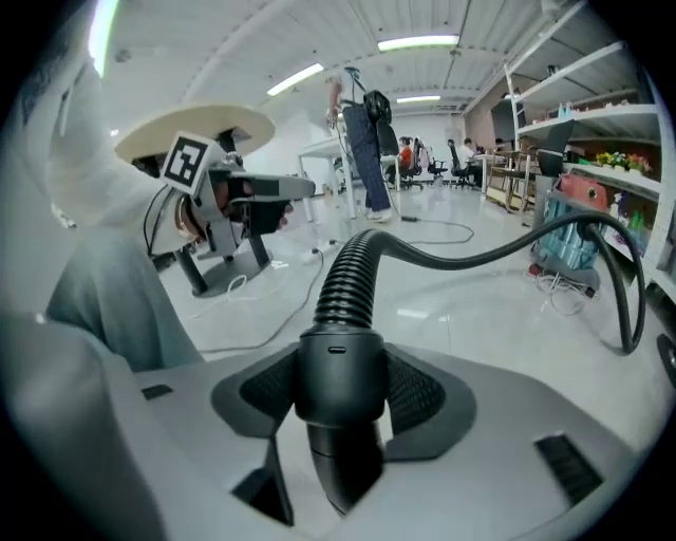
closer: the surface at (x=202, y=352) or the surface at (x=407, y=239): surface at (x=202, y=352)
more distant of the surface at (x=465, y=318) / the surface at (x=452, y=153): surface at (x=452, y=153)
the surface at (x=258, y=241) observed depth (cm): 90.8
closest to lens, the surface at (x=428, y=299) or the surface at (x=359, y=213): surface at (x=428, y=299)
